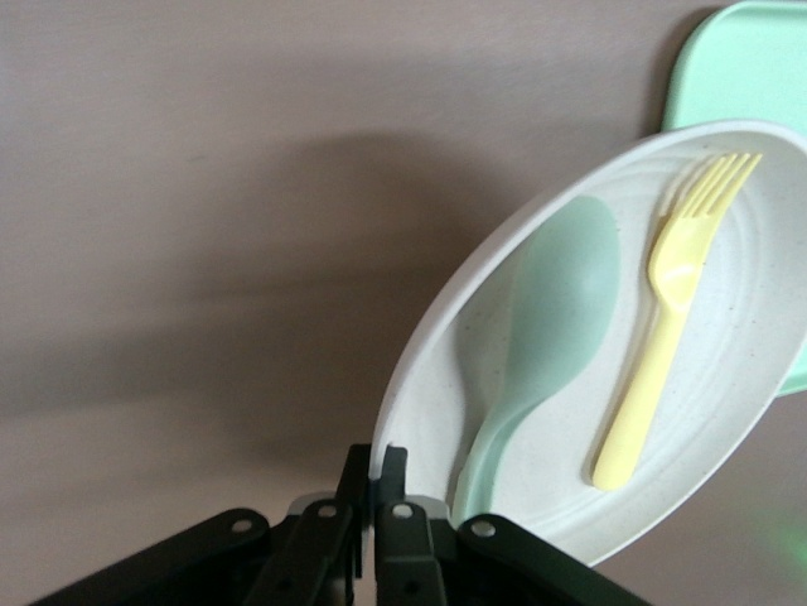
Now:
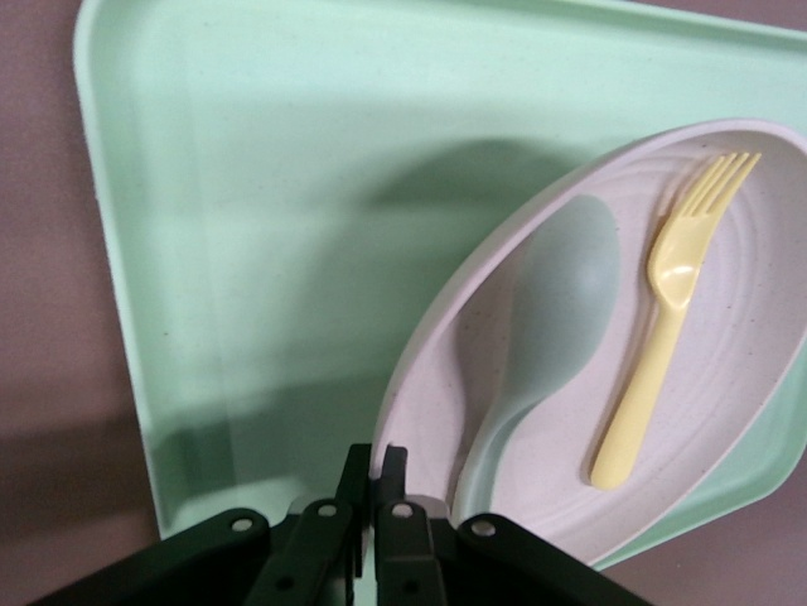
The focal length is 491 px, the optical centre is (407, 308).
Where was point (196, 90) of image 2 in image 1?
[704, 80]
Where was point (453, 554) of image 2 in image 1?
on the gripper
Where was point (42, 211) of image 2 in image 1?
[627, 142]
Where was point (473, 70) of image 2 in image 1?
out of view
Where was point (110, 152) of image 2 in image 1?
[672, 112]
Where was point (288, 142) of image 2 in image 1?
[730, 105]
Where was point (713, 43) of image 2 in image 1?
out of view
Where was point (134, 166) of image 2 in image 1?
[673, 119]
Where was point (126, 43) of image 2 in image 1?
[689, 60]
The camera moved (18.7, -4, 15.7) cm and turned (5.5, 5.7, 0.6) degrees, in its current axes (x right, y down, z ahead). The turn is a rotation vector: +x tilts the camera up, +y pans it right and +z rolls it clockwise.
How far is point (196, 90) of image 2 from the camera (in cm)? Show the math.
Match in image 1: (704, 80)
Lens distortion: small
Without the rotation = (704, 80) rotated by (-5.5, -5.7, -0.6) degrees = (629, 142)
Parallax in x = 629 - 196 = 433 px
Pixels from centre = 629 - 407 = 222 px
Depth = (focal length · move right - pixels from centre · move ahead) / parallax = (491 · 18.7 - 222 · 15.7) / 433 = (9181.7 - 3485.4) / 433 = 5696.3 / 433 = 13.2 cm
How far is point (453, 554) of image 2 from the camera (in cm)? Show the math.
Match in image 1: it moves with the camera, so can't triangulate
Depth by eye ≈ 11.0 cm
